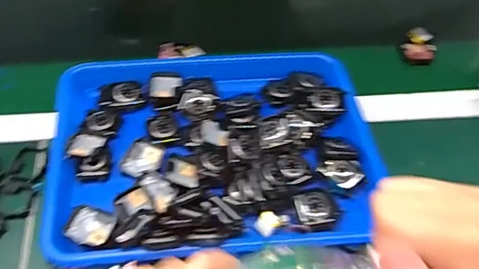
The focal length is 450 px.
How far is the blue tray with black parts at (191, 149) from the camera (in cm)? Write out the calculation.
Opposite edges: (43, 182), (384, 162)
Real span ≈ 35.2 cm
Apparent span = √((384 - 43)² + (182 - 162)²) = 342 px
Depth = focal length · real span / apparent span = 450 · 35.2 / 342 = 46.3 cm
